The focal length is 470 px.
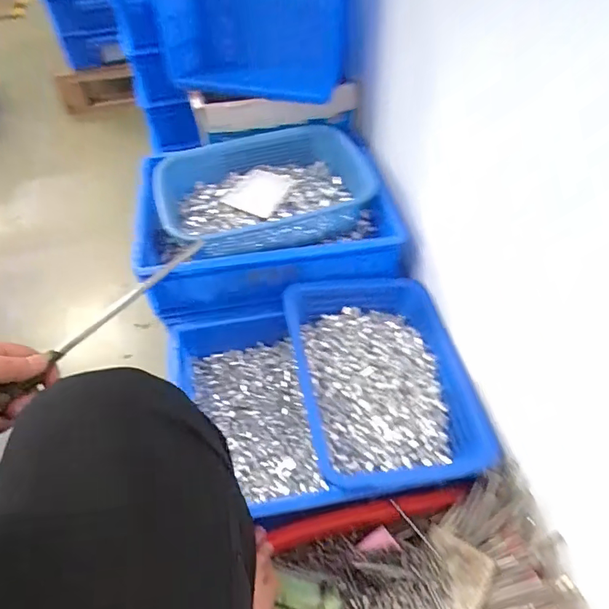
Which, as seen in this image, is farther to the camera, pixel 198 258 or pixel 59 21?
pixel 59 21

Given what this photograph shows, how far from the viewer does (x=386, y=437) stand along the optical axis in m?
0.639

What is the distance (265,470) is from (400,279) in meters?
0.352

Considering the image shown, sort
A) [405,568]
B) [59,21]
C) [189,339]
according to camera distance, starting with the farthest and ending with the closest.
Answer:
[59,21] → [189,339] → [405,568]

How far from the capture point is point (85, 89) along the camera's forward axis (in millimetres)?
1662

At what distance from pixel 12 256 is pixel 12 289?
82 mm

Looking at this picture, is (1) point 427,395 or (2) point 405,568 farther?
(1) point 427,395

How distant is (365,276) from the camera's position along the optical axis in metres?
0.735

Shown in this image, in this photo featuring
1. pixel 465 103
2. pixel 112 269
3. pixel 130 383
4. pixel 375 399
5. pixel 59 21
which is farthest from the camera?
pixel 59 21

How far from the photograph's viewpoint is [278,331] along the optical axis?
781 millimetres

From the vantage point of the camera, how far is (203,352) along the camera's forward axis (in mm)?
784

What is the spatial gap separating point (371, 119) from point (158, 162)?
0.412 m

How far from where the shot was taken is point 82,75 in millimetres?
1591

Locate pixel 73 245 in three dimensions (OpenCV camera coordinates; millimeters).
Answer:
(-549, -141, 1115)

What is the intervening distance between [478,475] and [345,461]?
17.4cm

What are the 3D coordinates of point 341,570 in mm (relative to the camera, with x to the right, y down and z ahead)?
(48, 340, 600)

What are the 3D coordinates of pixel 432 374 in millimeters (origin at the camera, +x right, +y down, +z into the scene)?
(189, 103, 694)

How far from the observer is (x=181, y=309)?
0.742 m

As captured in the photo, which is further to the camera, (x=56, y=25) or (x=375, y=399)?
(x=56, y=25)

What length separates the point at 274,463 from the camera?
665 mm

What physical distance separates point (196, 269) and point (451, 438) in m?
0.436

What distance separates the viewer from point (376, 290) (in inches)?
29.43

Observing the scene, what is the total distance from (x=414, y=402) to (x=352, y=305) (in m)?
0.182
